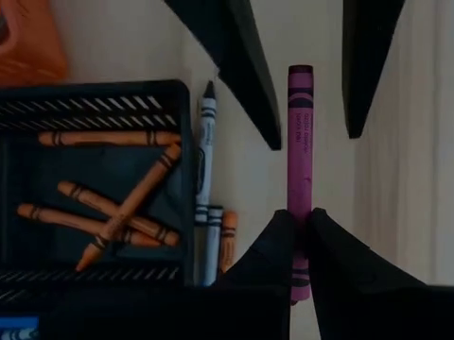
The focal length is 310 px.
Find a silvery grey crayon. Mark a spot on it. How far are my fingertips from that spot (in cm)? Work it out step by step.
Where the fingertips would meet: at (299, 223), depth ≈ 10.9 cm
Silvery grey crayon: at (207, 104), depth ≈ 19.0 cm
Ahead = object depth - fingertip depth = 19.0 - 10.9 = 8.1 cm
Right of the fingertips ≈ -4.9 cm
Down from the fingertips ≈ -6.0 cm
Straight-line distance = √(ahead² + right² + down²) = √(8.1² + (-4.9)² + (-6.0)²) = 11.2 cm
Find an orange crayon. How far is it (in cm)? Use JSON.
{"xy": [48, 215], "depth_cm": 18.7}
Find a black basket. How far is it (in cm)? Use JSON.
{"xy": [23, 253], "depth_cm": 19.2}
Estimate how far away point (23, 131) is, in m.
0.192
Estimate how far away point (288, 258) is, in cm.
7.0
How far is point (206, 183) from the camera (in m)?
0.187
